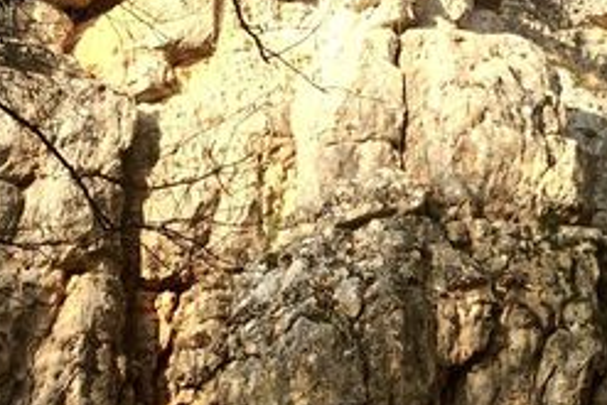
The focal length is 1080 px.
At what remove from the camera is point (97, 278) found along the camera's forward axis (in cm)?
1758

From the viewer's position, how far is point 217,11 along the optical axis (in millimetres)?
21812

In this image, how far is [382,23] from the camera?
19.7m

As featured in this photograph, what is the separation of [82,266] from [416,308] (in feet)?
18.2

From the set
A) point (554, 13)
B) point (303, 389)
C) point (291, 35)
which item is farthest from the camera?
point (554, 13)

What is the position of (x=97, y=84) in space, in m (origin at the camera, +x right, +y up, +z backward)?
(-3.67, 2.13, -19.87)

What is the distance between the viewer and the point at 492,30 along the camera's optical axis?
2328 centimetres

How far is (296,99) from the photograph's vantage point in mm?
19532

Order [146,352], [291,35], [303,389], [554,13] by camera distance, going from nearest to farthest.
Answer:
[303,389] → [146,352] → [291,35] → [554,13]

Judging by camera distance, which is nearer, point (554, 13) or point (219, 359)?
point (219, 359)

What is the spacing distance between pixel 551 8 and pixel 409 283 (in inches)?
507

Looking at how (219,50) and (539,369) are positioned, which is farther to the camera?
(219,50)

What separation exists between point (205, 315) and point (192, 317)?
0.73ft

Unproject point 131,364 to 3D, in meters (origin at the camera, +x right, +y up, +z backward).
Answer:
(-2.69, -2.57, -17.60)

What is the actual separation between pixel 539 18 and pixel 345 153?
995 centimetres

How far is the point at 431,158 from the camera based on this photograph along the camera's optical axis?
706 inches

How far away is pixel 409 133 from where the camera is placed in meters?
18.3

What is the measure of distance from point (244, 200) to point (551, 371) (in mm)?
6278

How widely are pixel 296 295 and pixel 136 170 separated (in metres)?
4.83

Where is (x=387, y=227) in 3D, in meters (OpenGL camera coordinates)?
(1.30, -0.38, -16.62)

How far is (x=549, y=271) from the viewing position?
16.7 metres

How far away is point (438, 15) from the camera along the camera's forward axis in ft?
70.5
